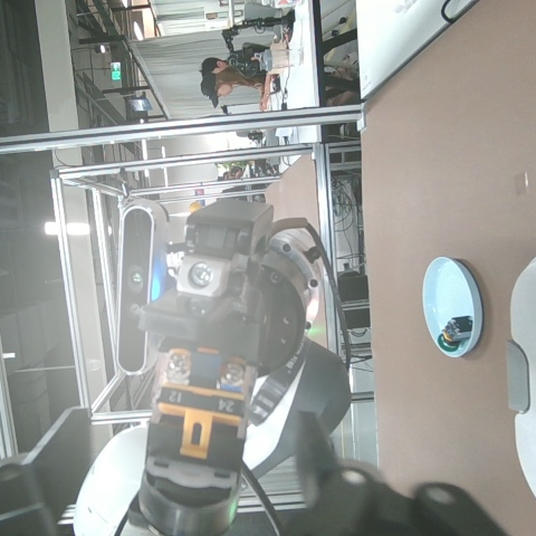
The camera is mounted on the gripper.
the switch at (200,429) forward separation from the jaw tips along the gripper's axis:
4cm
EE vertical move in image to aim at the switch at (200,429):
down
